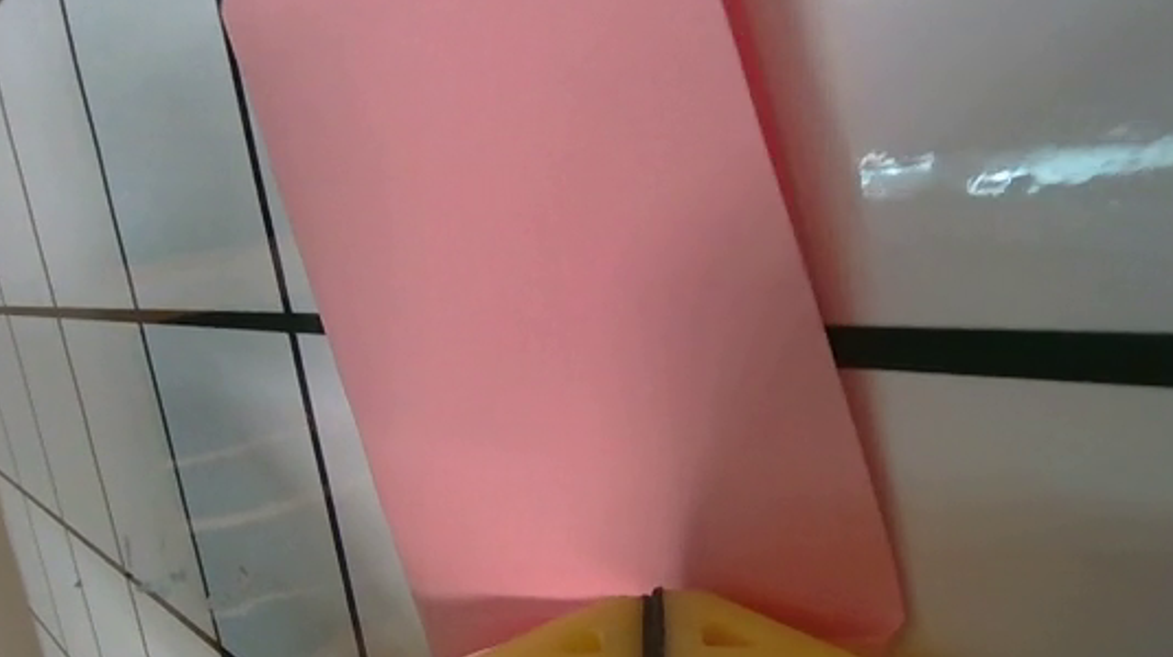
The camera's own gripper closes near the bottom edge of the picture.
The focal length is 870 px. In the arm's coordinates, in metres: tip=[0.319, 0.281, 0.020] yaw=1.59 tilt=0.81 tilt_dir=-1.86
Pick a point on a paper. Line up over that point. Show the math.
Paper: pixel (483, 40)
Going straight down, the gripper lands at: (709, 610)
Offset right in the image ~ -0.031 m
Offset up in the image ~ 0.065 m
Image right, in the arm's axes = (cos(yaw), sin(yaw)) = (cos(1.59), sin(1.59)) = (-0.019, 1.000)
Image up, in the arm's axes = (-sin(yaw), cos(yaw)) = (-1.000, -0.019)
Move = offset right * image right + offset up * image up = -0.031 * (-0.019, 1.000) + 0.065 * (-1.000, -0.019) = (-0.064, -0.032) m
Target = tip + move = (0.319, 0.281) + (-0.064, -0.032) = (0.255, 0.249) m
Length of the move = sqrt((-0.064)**2 + (-0.032)**2) = 0.072 m
Lined up before moving (within 0.02 m)? 0.072 >= 0.02, so no
